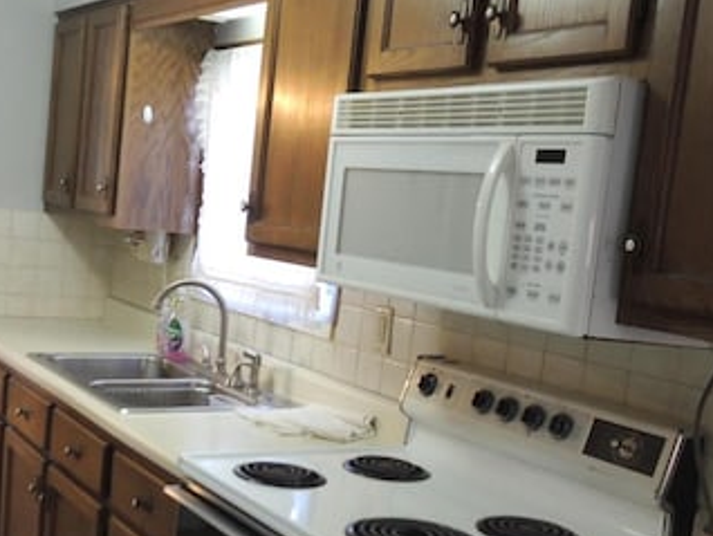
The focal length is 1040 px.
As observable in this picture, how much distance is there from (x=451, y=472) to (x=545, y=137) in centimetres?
82

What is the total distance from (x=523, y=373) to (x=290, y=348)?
0.94 meters

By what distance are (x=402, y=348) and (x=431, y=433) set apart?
301mm

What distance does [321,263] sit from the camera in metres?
2.15

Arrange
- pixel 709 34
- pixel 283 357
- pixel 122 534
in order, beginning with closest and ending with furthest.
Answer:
pixel 709 34, pixel 122 534, pixel 283 357

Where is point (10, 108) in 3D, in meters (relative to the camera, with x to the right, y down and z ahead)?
(-1.30, -0.60, 3.92)

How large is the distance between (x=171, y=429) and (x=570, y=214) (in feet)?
3.80

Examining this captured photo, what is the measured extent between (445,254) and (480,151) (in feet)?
0.62

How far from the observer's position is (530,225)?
165 centimetres

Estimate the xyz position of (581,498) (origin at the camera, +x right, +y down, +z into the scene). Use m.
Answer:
(0.41, 0.42, 1.89)

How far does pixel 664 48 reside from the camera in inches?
62.3

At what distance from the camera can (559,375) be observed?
207 centimetres

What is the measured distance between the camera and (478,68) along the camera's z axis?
193 centimetres

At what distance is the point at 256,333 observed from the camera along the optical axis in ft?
10.2

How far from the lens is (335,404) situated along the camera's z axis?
2697mm

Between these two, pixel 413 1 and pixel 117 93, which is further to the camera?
pixel 117 93

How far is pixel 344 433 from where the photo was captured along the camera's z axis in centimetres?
245

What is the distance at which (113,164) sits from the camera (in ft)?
11.3

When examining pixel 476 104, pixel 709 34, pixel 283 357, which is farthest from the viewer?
pixel 283 357

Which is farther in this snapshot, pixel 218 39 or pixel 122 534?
pixel 218 39

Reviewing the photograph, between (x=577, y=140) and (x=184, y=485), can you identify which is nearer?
(x=577, y=140)

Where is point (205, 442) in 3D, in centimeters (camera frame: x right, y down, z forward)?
(-33, 38, 226)

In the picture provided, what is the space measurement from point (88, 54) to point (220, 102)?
2.04 ft
